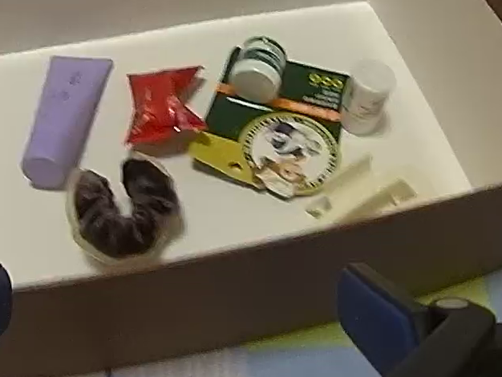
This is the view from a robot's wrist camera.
If someone meant to list the red packet at pixel (159, 117) and the purple tube from left to right but mistakenly went right to left, which would they name first, the red packet at pixel (159, 117) or the purple tube?
Answer: the red packet
To drag the dark scrunchie toward the middle of the image, which side of it do you hold, left or right?
Answer: right
In the picture, if the red packet at pixel (159, 117) slid a little to the right, would the sideways gap between the red packet at pixel (159, 117) and the purple tube widen?
Answer: yes
Of left or right, which half of the picture contains the dark scrunchie?
Answer: left
In a y-up frame laid over the photo, is the y component of the offset vector from the dark scrunchie toward the red packet at pixel (159, 117) negative or positive?
Answer: positive
